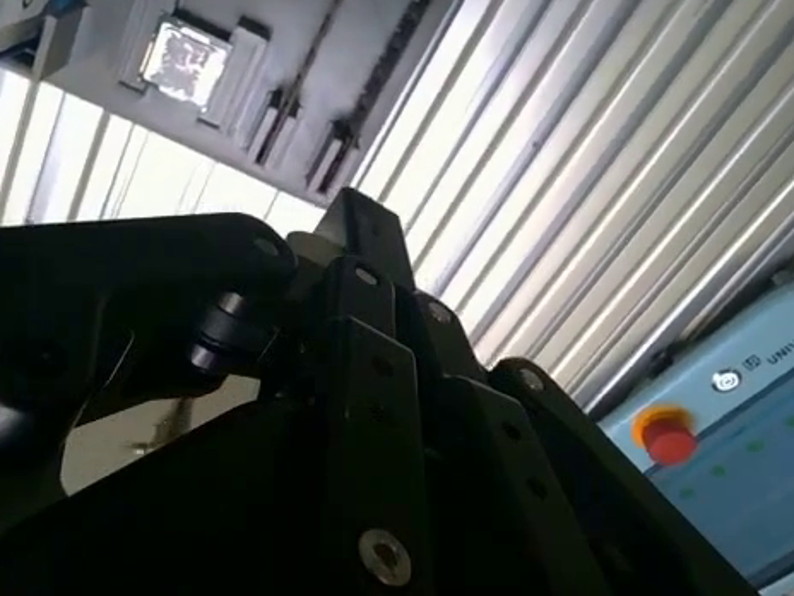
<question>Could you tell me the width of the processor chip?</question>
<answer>Around 0.035 meters.</answer>
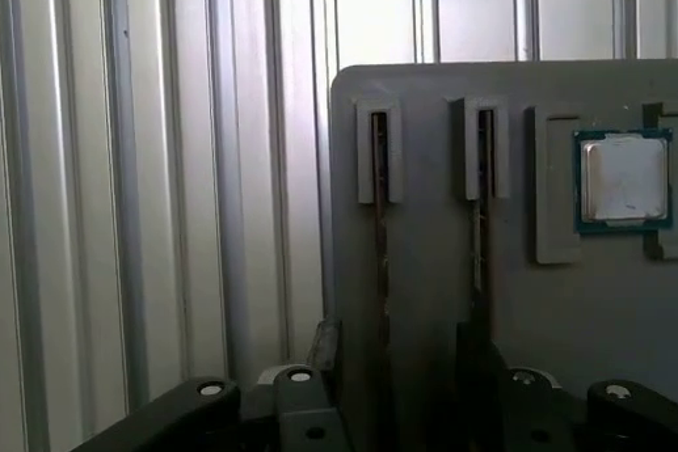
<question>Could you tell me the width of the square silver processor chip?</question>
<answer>Around 0.032 meters.</answer>
